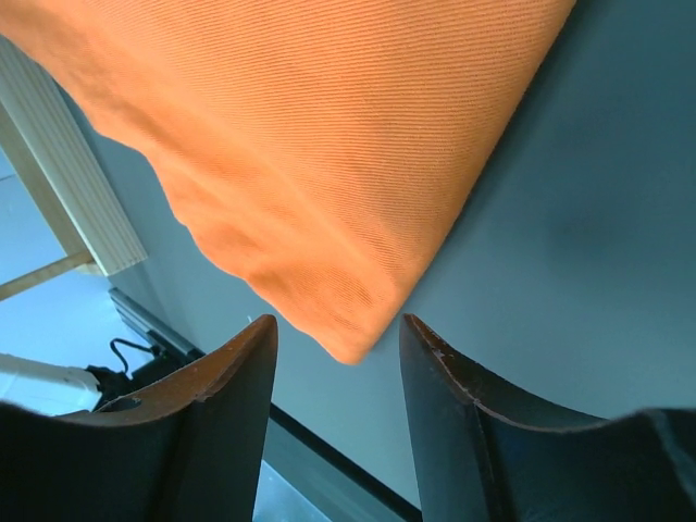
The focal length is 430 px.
farther target (point (287, 138), point (289, 506)) ... point (289, 506)
point (564, 215) depth from viewpoint ... 0.14 m
point (283, 78)-point (645, 237) closer to camera ... point (645, 237)
point (600, 202) z-depth ... 0.13 m
point (10, 319) camera distance ... 0.77 m
range point (564, 215) to point (283, 78) ... 0.11 m
